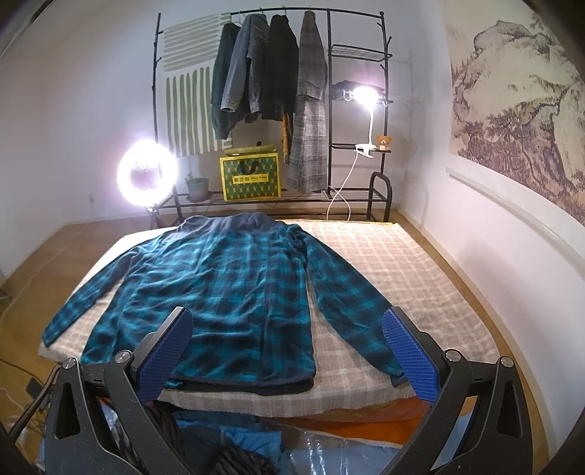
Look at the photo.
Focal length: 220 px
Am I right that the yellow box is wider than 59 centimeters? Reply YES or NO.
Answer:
NO
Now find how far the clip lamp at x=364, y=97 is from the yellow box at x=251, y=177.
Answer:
Approximately 73.1 centimeters.
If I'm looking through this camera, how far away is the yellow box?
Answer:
Looks like 118.2 centimeters.
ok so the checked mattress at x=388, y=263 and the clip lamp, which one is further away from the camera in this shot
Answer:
The clip lamp sits farther back.
